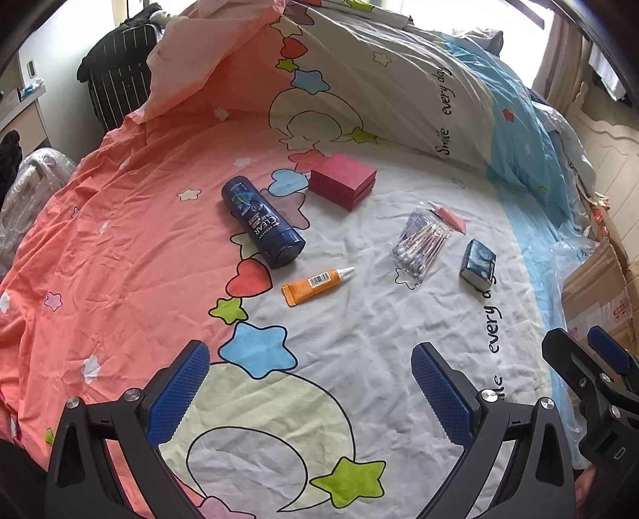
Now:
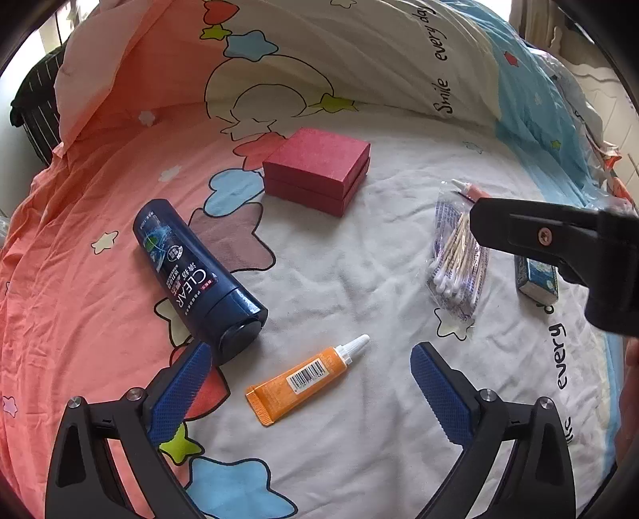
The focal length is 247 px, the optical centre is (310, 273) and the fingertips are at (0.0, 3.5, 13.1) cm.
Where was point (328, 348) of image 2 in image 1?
[333, 269]
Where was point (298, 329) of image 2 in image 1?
[317, 260]
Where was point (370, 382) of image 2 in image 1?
[352, 290]
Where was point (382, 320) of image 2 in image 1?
[363, 264]
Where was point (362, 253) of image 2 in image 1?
[359, 231]
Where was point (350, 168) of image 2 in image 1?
[361, 183]
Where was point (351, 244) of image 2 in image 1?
[353, 225]
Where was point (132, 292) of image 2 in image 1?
[215, 226]
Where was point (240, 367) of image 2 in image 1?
[281, 274]
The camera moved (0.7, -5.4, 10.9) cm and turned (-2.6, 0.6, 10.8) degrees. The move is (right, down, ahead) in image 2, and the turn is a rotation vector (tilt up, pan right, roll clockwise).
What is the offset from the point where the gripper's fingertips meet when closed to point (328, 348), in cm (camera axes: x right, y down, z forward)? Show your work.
In image 1: (333, 269)
Lens distortion: small
Corrected for the turn = (333, 269) rotated by (2.6, -0.6, -10.8) degrees = (328, 254)
Disparity in y = 254 − 348 = -94 px
Pixels from centre = 254 − 273 = -19 px
Depth = (focal length × move down − pixels from centre × move ahead) ÷ disparity = (247 × (-5.4) − (-19) × 10.9) ÷ (-94) = (-1333.8 − (-207.1)) ÷ (-94) = -1126.7 ÷ (-94) = 12.0 cm
Right of the camera = (x − centre x) × depth ÷ focal length = (328 − 310) × 12.0 ÷ 247 = 0.9 cm
Down from the camera = (y − centre y) × depth ÷ focal length = (348 − 273) × 12.0 ÷ 247 = 3.6 cm
Offset = (right, down, depth) − fingertips = (0.9, 3.6, 12.0) − (0.0, 3.5, 13.1) = (0.9, 0.1, -1.1) cm
Would closing now pinch that exact spot? yes
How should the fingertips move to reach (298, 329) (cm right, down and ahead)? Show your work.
In image 1: (317, 260)
Lens distortion: small
Corrected for the turn = (317, 260) rotated by (2.6, -0.6, -10.8) degrees = (311, 248)
Disparity in y = 248 − 329 = -81 px
Pixels from centre = 248 − 273 = -25 px
Depth = (focal length × move down − pixels from centre × move ahead) ÷ disparity = (247 × (-5.4) − (-25) × 10.9) ÷ (-81) = (-1333.8 − (-272.5)) ÷ (-81) = -1061.3 ÷ (-81) = 13.1 cm
Right of the camera = (x − centre x) × depth ÷ focal length = (298 − 310) × 13.1 ÷ 247 = -0.6 cm
Down from the camera = (y − centre y) × depth ÷ focal length = (329 − 273) × 13.1 ÷ 247 = 3.0 cm
Offset = (right, down, depth) − fingertips = (-0.6, 3.0, 13.1) − (0.0, 3.5, 13.1) = (-0.6, -0.5, 0.0) cm
Would closing now pinch that exact spot? yes
